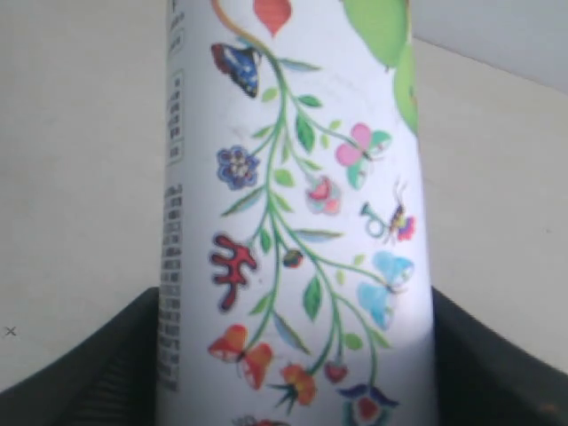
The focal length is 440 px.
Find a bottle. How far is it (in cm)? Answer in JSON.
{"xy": [296, 295], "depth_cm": 8.5}
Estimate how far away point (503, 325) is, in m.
0.351
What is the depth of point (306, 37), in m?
0.094
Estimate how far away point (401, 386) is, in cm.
8.9
